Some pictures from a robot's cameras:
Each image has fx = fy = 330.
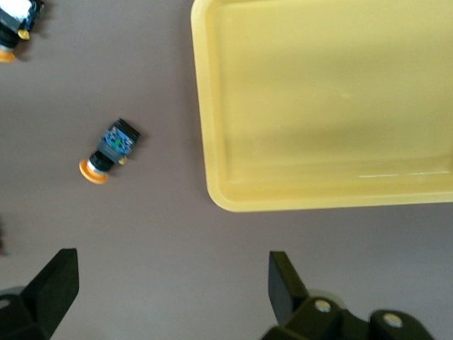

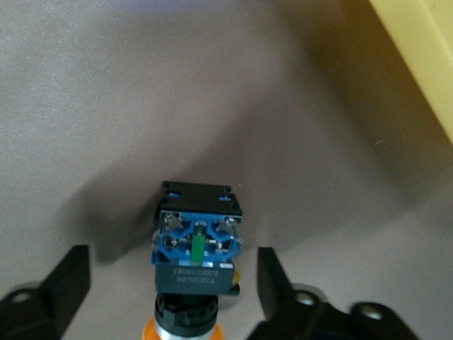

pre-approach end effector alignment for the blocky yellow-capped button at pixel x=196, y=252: right 0.010 metres, up 0.019 metres
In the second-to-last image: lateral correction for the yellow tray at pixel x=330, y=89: right
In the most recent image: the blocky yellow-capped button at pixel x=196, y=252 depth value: 0.128 metres
